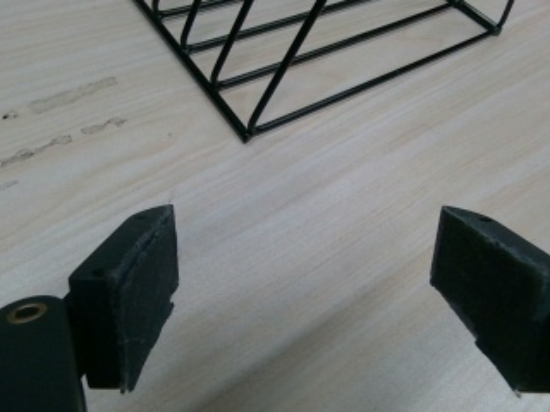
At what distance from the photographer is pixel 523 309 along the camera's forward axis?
0.071 m

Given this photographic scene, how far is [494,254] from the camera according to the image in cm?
7.8

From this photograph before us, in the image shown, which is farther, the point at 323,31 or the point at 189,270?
the point at 323,31

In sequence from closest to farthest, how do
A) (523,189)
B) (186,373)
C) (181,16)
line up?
(186,373) < (523,189) < (181,16)

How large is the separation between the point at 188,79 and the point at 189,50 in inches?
0.77

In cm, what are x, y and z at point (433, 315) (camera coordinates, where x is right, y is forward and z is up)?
(5.8, 13.6, -4.0)

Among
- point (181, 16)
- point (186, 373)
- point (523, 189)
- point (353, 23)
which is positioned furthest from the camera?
point (353, 23)

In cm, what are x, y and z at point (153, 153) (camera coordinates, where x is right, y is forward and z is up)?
(-5.1, 15.7, 2.2)

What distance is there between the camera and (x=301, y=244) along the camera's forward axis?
14.5cm

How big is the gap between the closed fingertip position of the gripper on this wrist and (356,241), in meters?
0.043

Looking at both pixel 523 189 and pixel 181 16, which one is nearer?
pixel 523 189

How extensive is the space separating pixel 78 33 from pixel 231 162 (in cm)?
11.2

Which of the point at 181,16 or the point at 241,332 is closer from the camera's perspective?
the point at 241,332

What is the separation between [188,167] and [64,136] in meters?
0.054

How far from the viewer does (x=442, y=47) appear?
22.6 centimetres

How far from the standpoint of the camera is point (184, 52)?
0.188 metres

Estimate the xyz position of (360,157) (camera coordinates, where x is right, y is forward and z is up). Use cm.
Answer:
(3.9, 17.1, 2.3)

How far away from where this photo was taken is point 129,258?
0.070 m

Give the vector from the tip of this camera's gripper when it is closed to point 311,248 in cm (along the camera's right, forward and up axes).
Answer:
(0.5, 3.2, -1.0)

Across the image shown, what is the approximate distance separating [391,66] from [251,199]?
122 mm

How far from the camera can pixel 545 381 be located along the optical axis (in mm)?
71

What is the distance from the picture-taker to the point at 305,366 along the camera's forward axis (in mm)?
122

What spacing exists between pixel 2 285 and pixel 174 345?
0.062 meters

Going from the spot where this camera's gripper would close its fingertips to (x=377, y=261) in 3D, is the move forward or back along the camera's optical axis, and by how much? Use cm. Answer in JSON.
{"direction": "forward", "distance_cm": 3.2}

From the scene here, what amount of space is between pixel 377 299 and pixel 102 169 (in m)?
0.119

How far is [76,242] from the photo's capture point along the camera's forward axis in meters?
0.133

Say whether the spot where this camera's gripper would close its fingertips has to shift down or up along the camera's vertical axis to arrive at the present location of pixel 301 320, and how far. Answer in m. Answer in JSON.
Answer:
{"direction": "down", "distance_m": 0.033}
